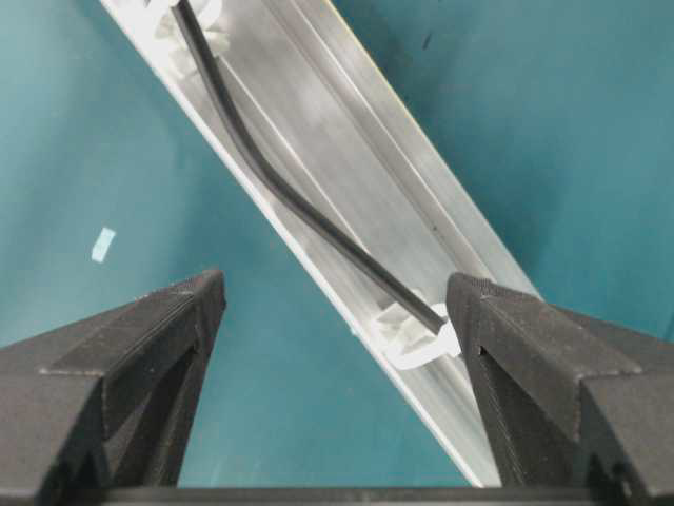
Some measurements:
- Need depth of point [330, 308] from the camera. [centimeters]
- 26.2 centimeters
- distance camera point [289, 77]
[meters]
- 0.233 meters
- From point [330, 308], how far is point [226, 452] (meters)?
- 0.067 meters
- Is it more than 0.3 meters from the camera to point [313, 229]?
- no
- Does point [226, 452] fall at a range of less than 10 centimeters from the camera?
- no
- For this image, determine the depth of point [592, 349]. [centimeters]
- 9.6 centimeters
